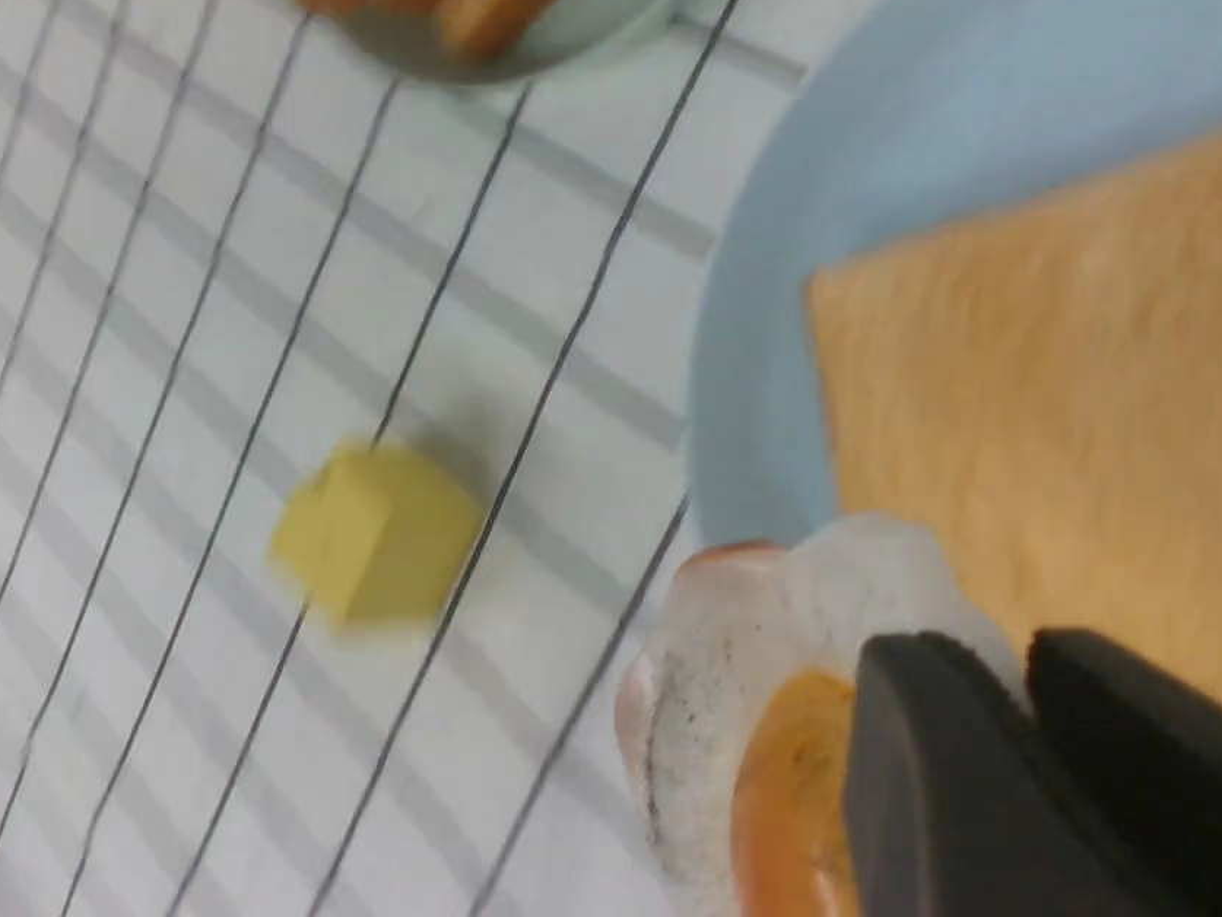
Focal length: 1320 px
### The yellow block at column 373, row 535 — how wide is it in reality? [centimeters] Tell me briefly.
Approximately 4.7cm.

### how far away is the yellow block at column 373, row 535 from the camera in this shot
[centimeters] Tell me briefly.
32.9cm or so.

